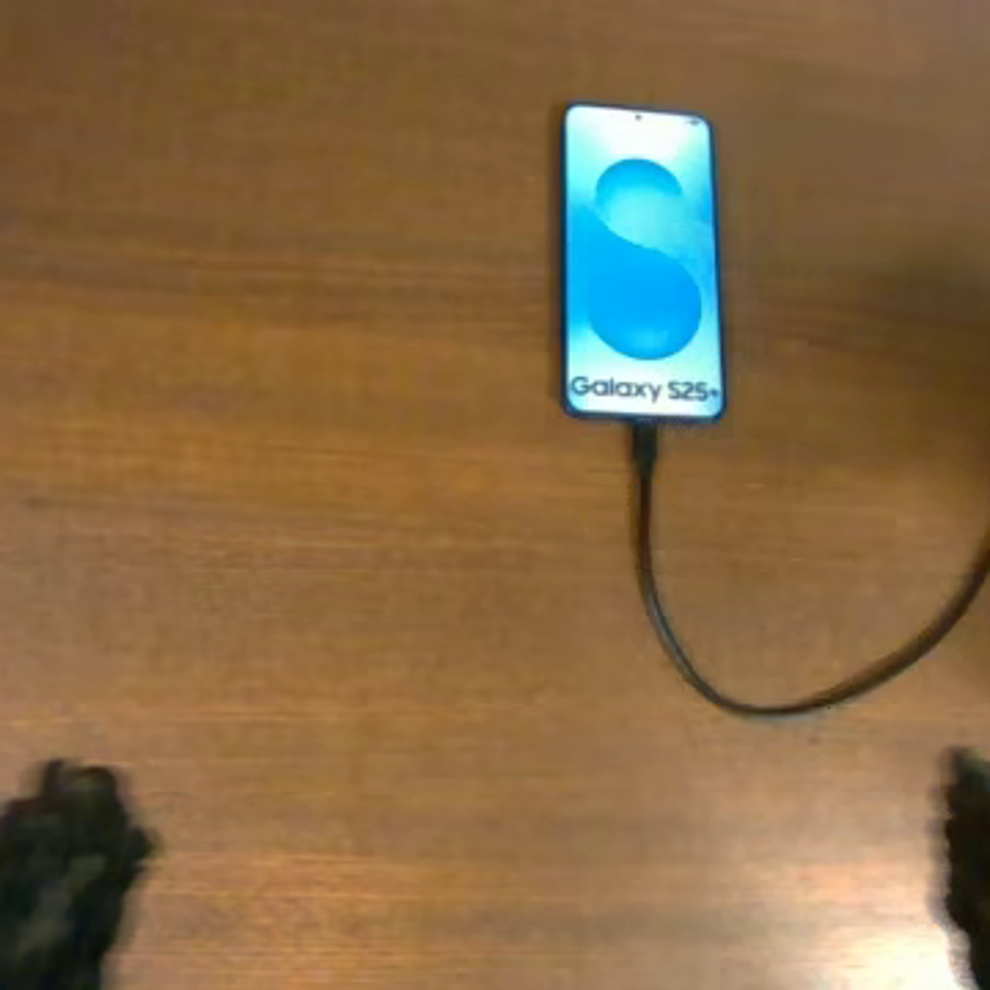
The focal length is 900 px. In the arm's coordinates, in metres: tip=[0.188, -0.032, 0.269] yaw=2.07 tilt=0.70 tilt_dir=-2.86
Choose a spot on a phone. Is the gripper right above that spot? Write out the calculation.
Phone: pixel (639, 152)
Going straight down, the gripper lands at: (421, 727)
Error right in the image ≈ 0.092 m
Error up in the image ≈ 0.270 m
Image right, in the arm's axes = (cos(yaw), sin(yaw)) = (cos(2.07), sin(2.07)) = (-0.479, 0.878)
Image up, in the arm's axes = (-sin(yaw), cos(yaw)) = (-0.878, -0.479)
Move = error right × image right + error up × image up = 0.092 × (-0.479, 0.878) + 0.270 × (-0.878, -0.479) = (-0.281, -0.049) m
Target = tip + move = (0.188, -0.032) + (-0.281, -0.049) = (-0.093, -0.081) m
Length of the move = √((-0.281)² + (-0.049)²) = 0.285 m
Lined up (within 0.02 m)? 0.285 ≥ 0.02, so no
